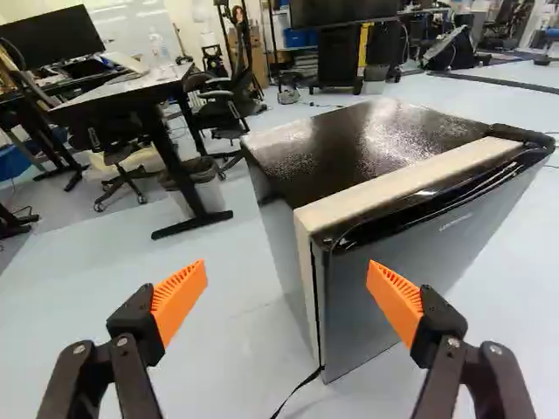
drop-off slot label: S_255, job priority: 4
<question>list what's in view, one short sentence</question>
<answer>A mini fridge, desks, office chairs, monitors, a bottle and some bins on a pale floor.</answer>
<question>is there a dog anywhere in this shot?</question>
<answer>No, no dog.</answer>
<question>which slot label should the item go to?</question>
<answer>S_255</answer>
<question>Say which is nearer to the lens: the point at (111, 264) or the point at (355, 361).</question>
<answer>point at (355, 361)</answer>
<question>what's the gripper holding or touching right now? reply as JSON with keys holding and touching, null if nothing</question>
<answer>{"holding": null, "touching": null}</answer>
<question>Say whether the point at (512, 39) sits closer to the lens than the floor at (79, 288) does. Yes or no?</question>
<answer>No.</answer>
